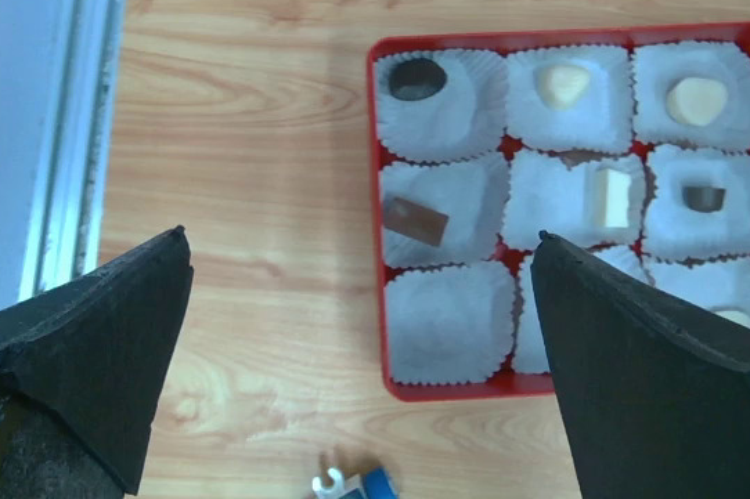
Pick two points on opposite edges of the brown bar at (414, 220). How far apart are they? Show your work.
True size ≈ 4.0 cm
Edges: (382, 208), (443, 231)
Size in pixels = √((443 - 382)² + (231 - 208)²) = 65 px
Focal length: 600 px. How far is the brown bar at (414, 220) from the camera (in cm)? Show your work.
Distance from the camera = focal length · true size / size in pixels = 600 · 4.0 / 65 = 36.9 cm
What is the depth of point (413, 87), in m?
0.374
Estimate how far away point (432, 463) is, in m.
0.370
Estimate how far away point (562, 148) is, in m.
0.371
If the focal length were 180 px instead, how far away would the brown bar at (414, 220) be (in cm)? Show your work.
Distance from the camera = focal length · true size / size in pixels = 180 · 4.0 / 65 = 11.1 cm
